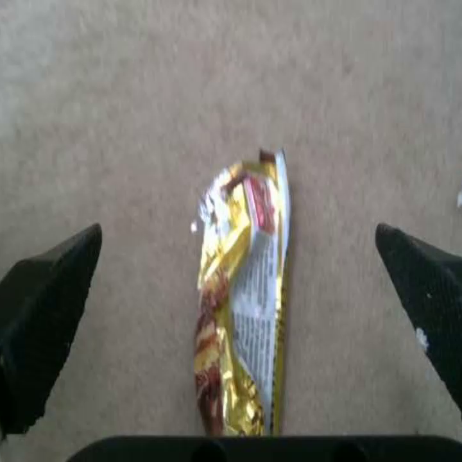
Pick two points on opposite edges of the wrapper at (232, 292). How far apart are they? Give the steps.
True size: about 5.5 cm
Endpoints: (198, 291), (285, 294)
Apparent size = sqrt((285 - 198)^2 + (294 - 291)^2) = 87 px
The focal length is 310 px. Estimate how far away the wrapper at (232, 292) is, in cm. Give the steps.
Distance = focal length * true size / apparent size = 310 * 5.5 / 87 = 19.6 cm
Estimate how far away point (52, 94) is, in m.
0.279
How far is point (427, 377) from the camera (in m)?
0.190
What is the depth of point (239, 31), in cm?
28.9
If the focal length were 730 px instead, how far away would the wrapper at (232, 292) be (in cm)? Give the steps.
Distance = focal length * true size / apparent size = 730 * 5.5 / 87 = 46.1 cm
